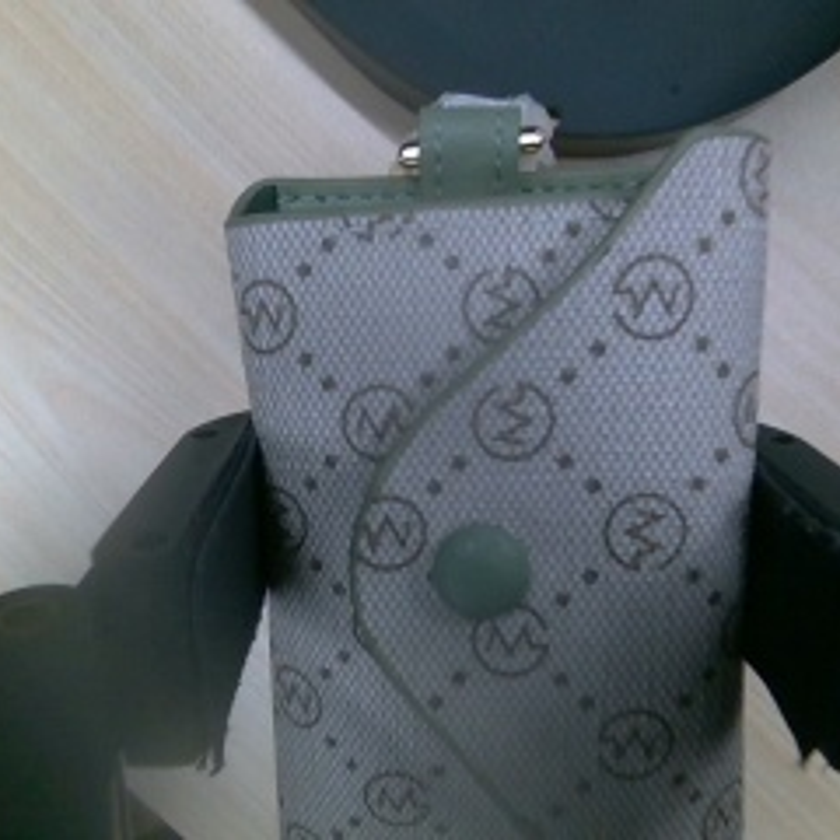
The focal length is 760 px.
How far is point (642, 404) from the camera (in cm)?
7.5
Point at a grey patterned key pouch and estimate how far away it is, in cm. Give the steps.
Location: (502, 316)
Edges: (267, 472), (750, 472)
Size in pixels = 750 − 267 = 483 px
Physical size ≈ 5.2 cm
Distance from the camera = focal length × physical size / size in pixels = 760 × 5.2 / 483 = 8.2 cm
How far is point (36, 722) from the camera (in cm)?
5.4
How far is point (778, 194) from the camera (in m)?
0.173
